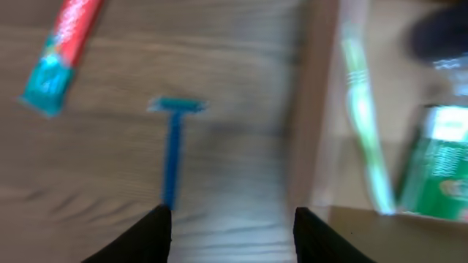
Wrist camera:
> Am I to the right of the blue razor at x=173, y=149, meaning I should slide left?
Yes.
> Find the left/right offset of the packet at x=439, y=164 relative to the tips of the gripper. Tell me briefly.
Just about 156 mm to the right.
> What is the distance between the camera and the packet at x=439, y=164? Tell me briefly.
The depth is 179 mm.
> Project the fingertip-to-toothbrush at x=363, y=120 vector onto the approach axis: how long is it? Tell me briefly.
117 mm in the pointing direction.
